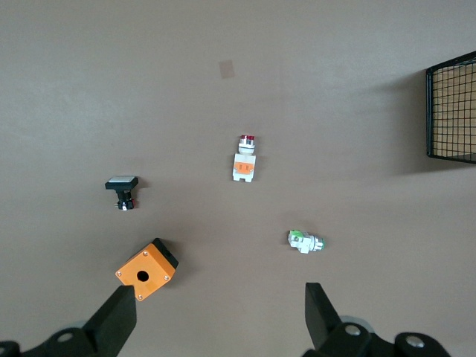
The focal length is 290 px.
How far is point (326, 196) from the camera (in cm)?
54.6
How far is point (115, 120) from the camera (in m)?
0.531
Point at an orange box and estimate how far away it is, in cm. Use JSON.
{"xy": [151, 268], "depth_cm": 51.3}
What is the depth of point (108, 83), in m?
0.519
